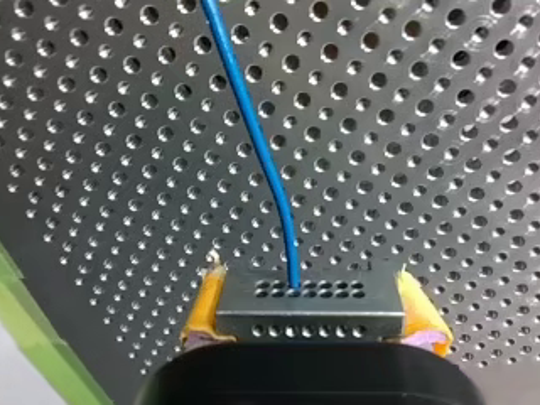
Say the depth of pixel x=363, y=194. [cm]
29.6 cm

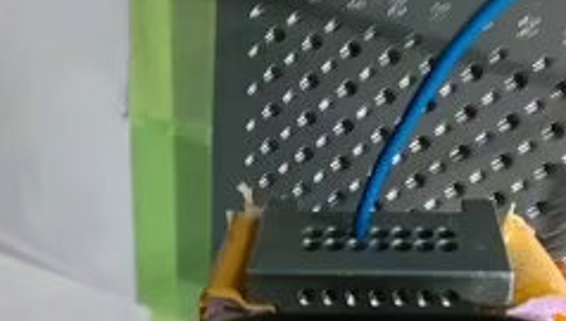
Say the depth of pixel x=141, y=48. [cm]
39.1 cm

